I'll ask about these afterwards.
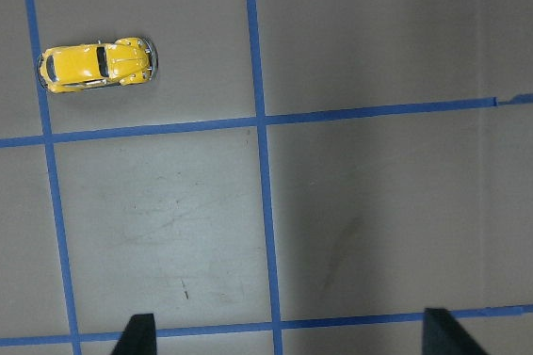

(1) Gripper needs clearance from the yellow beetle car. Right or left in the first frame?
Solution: right
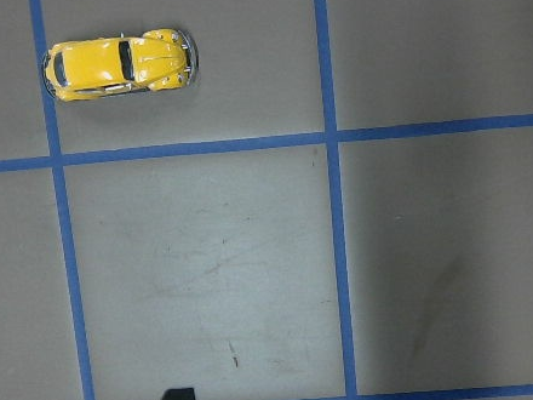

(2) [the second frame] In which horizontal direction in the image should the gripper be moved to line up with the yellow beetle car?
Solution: left
